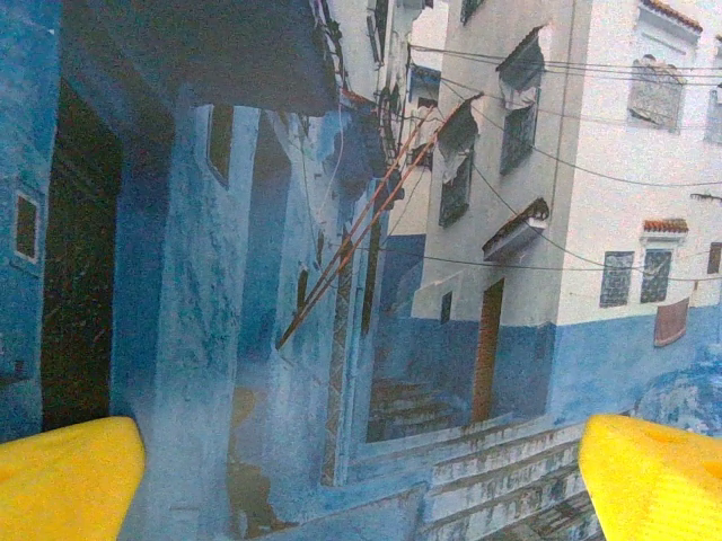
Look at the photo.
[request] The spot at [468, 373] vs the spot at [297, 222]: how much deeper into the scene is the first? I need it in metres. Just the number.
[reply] 0.032
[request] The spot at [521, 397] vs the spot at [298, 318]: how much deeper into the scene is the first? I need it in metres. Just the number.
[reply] 0.041
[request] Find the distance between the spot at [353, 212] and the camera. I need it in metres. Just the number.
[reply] 0.103
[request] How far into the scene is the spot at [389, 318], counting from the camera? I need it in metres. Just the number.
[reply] 0.112
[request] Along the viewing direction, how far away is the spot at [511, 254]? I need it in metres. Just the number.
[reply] 0.127
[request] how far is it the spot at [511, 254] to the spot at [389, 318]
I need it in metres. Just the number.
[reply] 0.043
